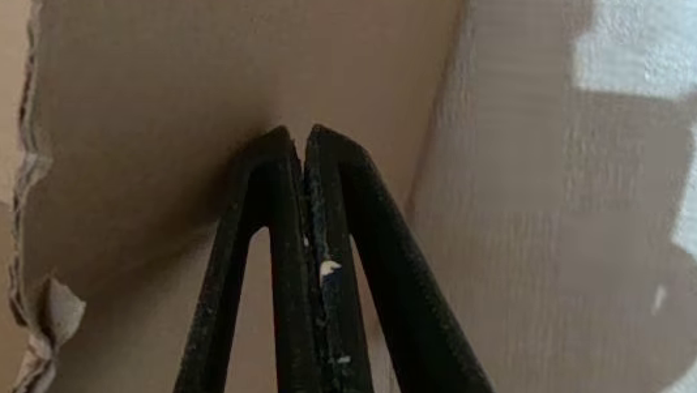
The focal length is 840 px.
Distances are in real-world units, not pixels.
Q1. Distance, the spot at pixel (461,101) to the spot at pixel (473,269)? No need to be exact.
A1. Between the spot at pixel (461,101) and the spot at pixel (473,269), the distance is 4 cm.

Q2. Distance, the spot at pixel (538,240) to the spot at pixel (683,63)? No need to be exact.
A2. Between the spot at pixel (538,240) and the spot at pixel (683,63), the distance is 5 cm.

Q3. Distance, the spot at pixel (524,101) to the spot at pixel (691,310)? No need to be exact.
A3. Between the spot at pixel (524,101) and the spot at pixel (691,310), the distance is 6 cm.

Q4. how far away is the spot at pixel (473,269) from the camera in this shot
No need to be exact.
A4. Seen from the camera, the spot at pixel (473,269) lies at a depth of 21 cm.

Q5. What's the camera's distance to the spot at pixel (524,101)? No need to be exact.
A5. The depth of the spot at pixel (524,101) is 19 cm.

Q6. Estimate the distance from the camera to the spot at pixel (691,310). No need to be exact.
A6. In camera coordinates, the spot at pixel (691,310) has a depth of 20 cm.

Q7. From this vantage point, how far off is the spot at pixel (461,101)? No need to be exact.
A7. The range from the camera to the spot at pixel (461,101) is 20 cm.

